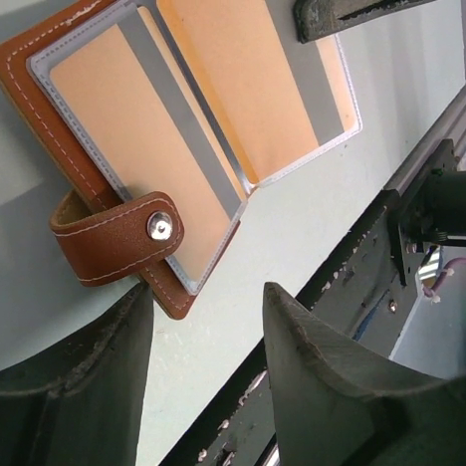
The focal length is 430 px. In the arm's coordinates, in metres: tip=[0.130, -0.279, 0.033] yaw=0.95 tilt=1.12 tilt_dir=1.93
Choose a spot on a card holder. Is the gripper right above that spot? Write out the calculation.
Card holder: pixel (125, 150)
Where the gripper would land: (178, 288)
Gap right in the image: about -0.023 m
Gap up in the image: about 0.048 m
Image right, in the arm's axes = (cos(yaw), sin(yaw)) = (cos(0.95), sin(0.95)) = (0.582, 0.813)
Image up, in the arm's axes = (-sin(yaw), cos(yaw)) = (-0.813, 0.582)
Move = gap right * image right + gap up * image up = -0.023 * (0.582, 0.813) + 0.048 * (-0.813, 0.582) = (-0.052, 0.009) m
New position = tip + move = (0.130, -0.279) + (-0.052, 0.009) = (0.078, -0.270) m
Length of the move = sqrt((-0.052)^2 + 0.009^2) = 0.053 m
Lined up (within 0.02 m)? 0.053 >= 0.02, so no
